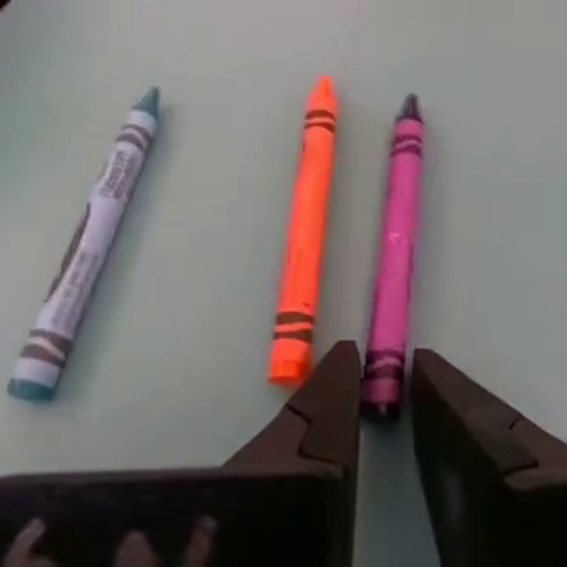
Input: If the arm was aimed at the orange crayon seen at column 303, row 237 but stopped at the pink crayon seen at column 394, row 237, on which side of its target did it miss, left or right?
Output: right
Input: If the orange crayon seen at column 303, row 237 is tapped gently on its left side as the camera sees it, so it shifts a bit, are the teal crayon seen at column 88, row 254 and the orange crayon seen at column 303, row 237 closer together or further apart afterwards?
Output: further apart
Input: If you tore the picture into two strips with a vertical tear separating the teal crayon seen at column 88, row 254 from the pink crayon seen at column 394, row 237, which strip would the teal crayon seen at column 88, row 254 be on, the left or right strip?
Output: left
